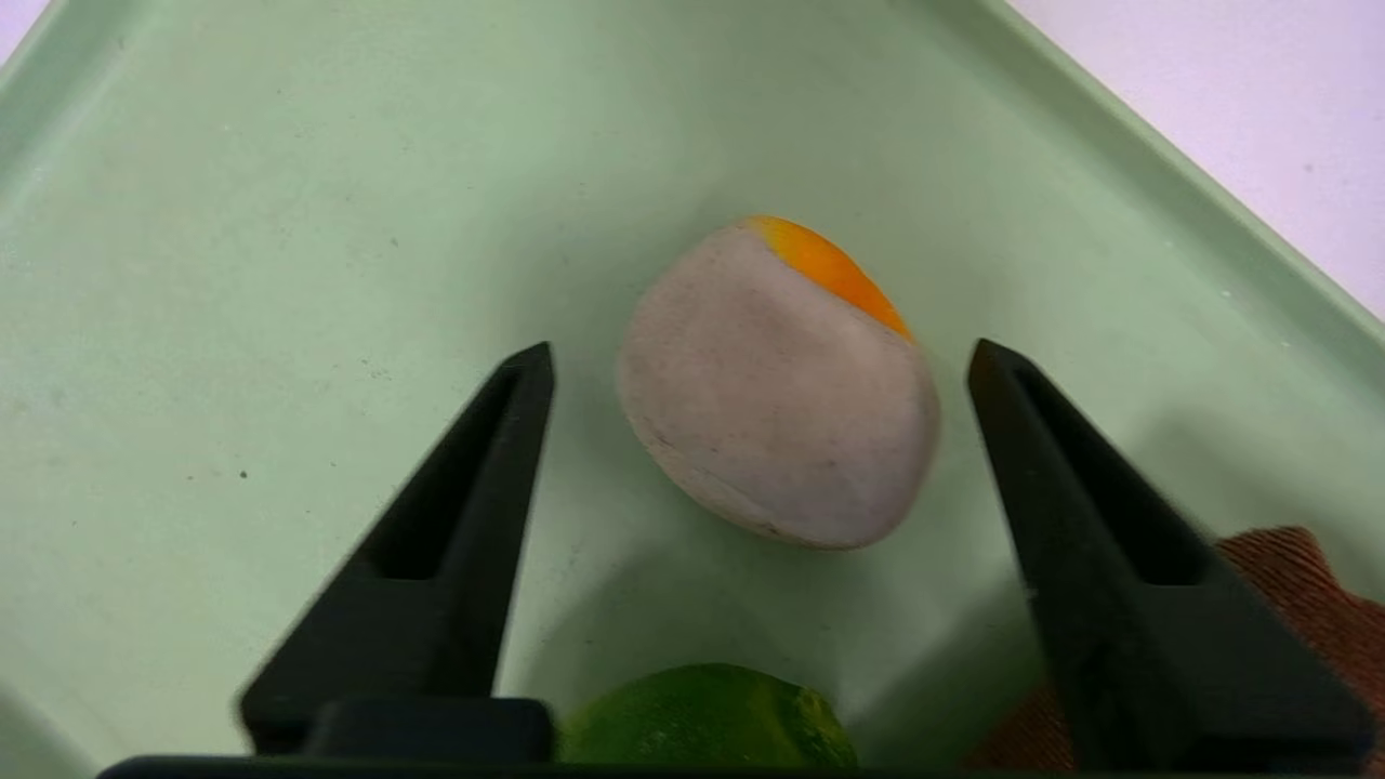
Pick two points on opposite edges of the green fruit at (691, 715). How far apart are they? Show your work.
Actual size ≈ 4.9 cm
Endpoints: (572, 715), (835, 715)
Size in the image = 835 - 572 = 263 px
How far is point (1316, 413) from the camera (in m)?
0.147
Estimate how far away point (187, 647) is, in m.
0.164
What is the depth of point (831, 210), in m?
0.151
